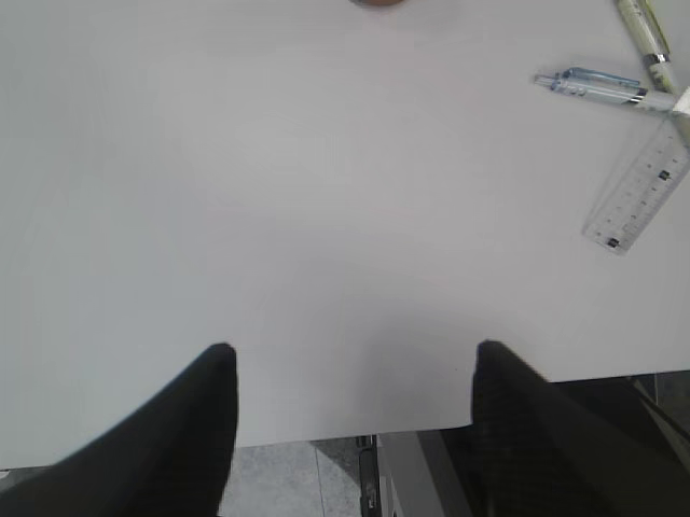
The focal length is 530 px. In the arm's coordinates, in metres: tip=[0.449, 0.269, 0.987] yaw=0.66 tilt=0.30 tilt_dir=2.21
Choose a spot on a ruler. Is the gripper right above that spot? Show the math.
Ruler: at (658, 171)
Going straight down, the gripper lands at: (348, 265)
Offset right in the image ≈ 0.190 m
Offset up in the image ≈ 0.061 m
Image right, in the arm's axes = (cos(yaw), sin(yaw)) = (cos(0.66), sin(0.66)) = (0.790, 0.613)
Image up, in the arm's axes = (-sin(yaw), cos(yaw)) = (-0.613, 0.790)
Move = offset right × image right + offset up × image up = 0.190 × (0.790, 0.613) + 0.061 × (-0.613, 0.790) = (0.113, 0.165) m
Goal = tip + move = (0.449, 0.269) + (0.113, 0.165) = (0.562, 0.434) m
Distance to move = √(0.113² + 0.165²) = 0.200 m
Lined up (within 0.02 m)? 0.200 ≥ 0.02, so no
